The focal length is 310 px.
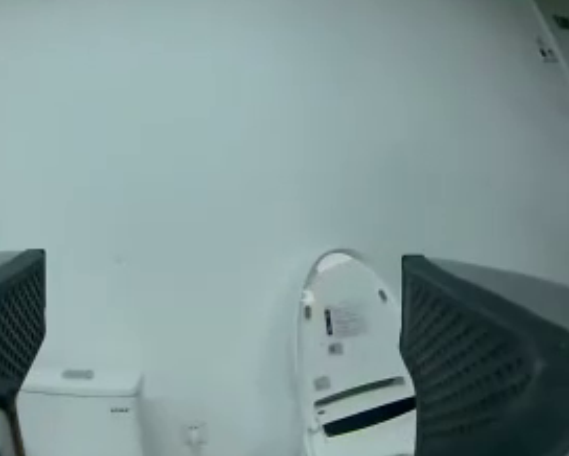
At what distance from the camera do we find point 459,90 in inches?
55.26

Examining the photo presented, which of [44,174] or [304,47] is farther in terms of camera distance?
[304,47]

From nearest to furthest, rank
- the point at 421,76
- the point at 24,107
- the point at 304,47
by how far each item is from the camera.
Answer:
the point at 24,107 → the point at 304,47 → the point at 421,76

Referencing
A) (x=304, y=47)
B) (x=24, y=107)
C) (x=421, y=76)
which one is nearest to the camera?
(x=24, y=107)

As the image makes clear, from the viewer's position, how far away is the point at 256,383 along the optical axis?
108.2 cm

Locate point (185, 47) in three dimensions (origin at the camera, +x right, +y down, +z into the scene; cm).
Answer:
(-38.0, -70.1, 106.1)

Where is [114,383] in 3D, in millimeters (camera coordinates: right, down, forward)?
(-425, 454, 807)

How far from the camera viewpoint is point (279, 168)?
3.722 ft

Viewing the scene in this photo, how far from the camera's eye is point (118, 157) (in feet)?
3.223

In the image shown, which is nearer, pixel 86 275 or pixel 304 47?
pixel 86 275

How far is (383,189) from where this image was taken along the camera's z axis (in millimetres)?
1242

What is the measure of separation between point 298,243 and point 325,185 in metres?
0.232

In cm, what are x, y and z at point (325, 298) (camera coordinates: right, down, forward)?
(13.1, 22.6, 109.3)

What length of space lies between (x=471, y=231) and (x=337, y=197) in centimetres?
62.9

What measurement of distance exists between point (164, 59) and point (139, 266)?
0.782 metres

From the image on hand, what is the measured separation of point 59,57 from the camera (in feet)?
3.006

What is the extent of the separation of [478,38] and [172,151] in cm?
175.0

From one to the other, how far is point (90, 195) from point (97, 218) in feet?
0.273

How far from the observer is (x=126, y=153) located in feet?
3.254

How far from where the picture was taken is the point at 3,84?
33.44 inches

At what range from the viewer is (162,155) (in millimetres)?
1025

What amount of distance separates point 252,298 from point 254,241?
0.184 m

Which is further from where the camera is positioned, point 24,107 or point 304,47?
point 304,47
